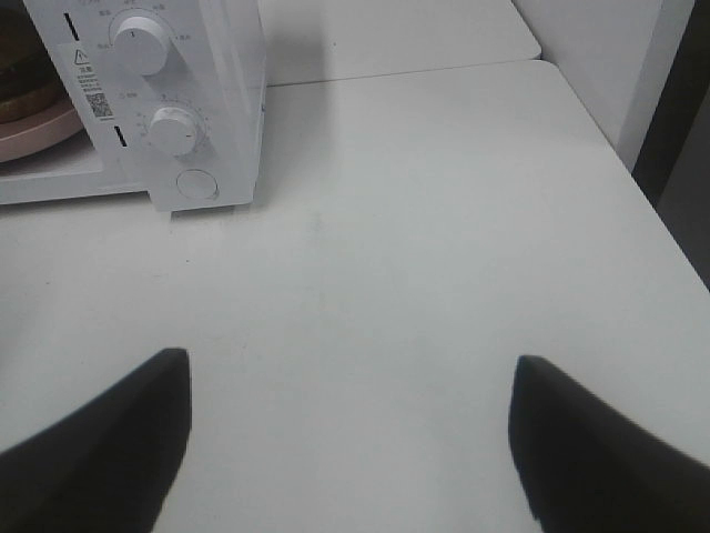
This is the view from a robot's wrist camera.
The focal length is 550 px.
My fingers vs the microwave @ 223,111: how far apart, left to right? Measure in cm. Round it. It's 10 cm left.
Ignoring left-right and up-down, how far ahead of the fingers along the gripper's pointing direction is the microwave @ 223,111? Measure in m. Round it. It's 0.36 m.
